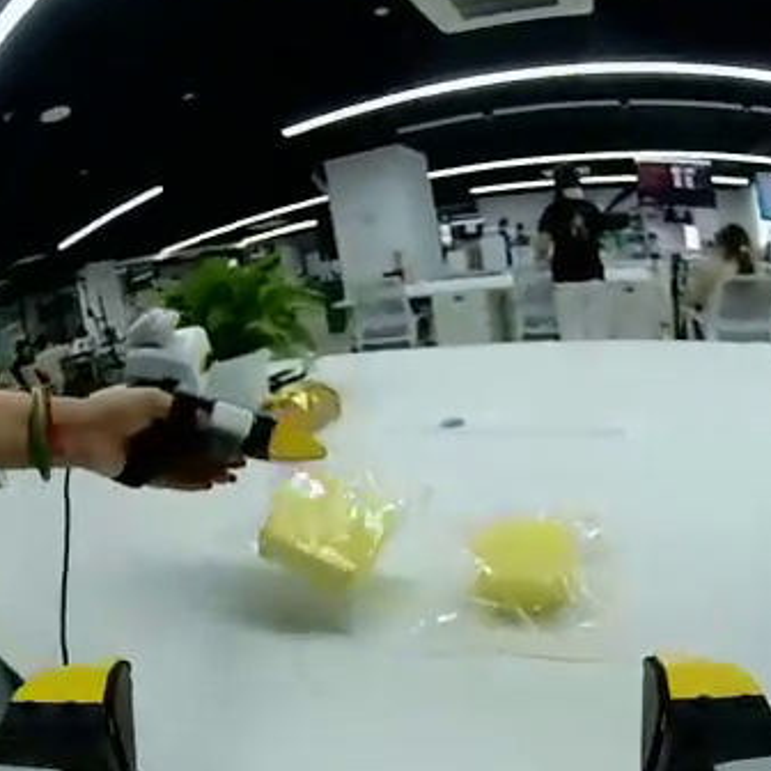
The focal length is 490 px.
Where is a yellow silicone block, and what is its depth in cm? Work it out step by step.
Location: (329, 528)
Edges: (272, 502), (377, 555)
Size in pixels = √((377 - 272)² + (555 - 502)²) = 118 px
True size ≈ 9.1 cm
Depth = focal length · true size / size in pixels = 490 · 9.1 / 118 = 37.8 cm
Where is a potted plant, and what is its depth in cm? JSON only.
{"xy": [248, 306], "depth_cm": 84.6}
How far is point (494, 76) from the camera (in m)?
3.046
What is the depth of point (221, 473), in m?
0.397
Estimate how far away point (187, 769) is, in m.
0.235
